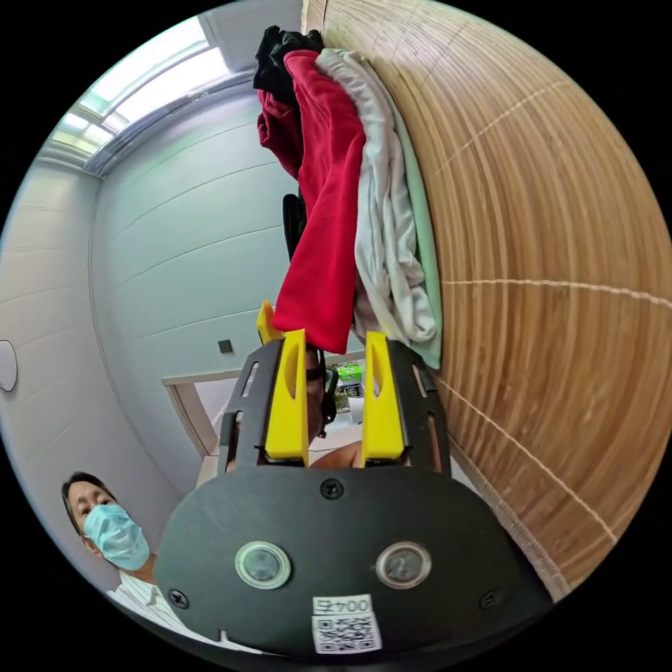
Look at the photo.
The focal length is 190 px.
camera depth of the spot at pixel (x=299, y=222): 0.391 m
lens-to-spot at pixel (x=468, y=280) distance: 0.087 m
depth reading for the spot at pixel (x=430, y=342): 0.126 m
